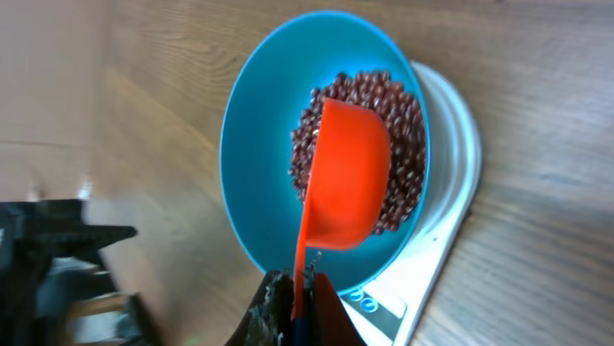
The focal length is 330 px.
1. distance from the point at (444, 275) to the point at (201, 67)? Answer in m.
roughly 0.414 meters
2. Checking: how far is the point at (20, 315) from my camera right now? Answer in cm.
roughly 23.7 centimeters
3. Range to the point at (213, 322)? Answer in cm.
roughly 44.7 centimeters
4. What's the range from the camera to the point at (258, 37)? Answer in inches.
roughly 15.0 inches
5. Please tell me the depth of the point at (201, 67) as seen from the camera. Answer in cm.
roughly 46.9 centimeters
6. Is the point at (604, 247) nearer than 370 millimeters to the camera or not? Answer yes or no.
yes
